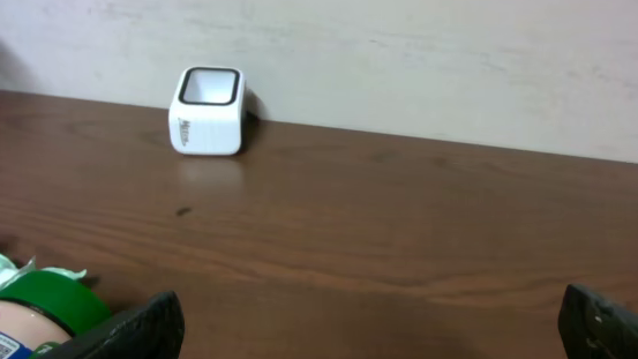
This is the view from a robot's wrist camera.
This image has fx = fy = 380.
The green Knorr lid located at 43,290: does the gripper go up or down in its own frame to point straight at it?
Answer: down
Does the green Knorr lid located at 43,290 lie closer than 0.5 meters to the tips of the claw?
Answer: yes
